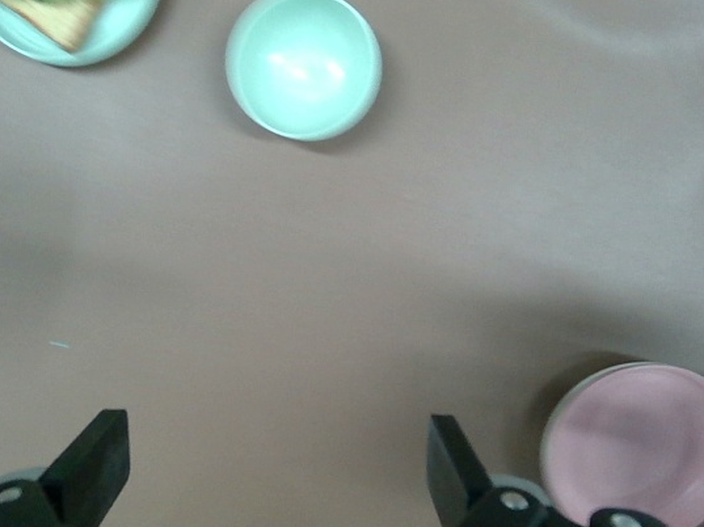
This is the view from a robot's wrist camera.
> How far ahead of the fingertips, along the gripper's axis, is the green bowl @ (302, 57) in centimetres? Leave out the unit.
36.1
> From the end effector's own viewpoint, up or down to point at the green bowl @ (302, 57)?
up
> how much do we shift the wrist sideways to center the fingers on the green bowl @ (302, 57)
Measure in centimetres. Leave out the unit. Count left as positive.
-0.1
